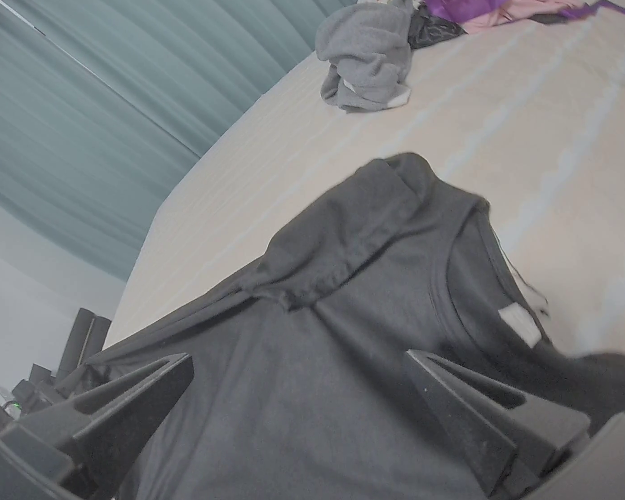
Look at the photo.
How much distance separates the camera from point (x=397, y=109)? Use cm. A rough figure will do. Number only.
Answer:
26
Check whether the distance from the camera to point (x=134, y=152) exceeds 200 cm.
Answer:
no
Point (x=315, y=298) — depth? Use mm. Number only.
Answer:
189
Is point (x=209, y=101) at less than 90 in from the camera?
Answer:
yes
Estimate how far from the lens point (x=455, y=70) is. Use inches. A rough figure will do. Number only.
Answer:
9
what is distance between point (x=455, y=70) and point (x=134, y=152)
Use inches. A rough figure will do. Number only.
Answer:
68
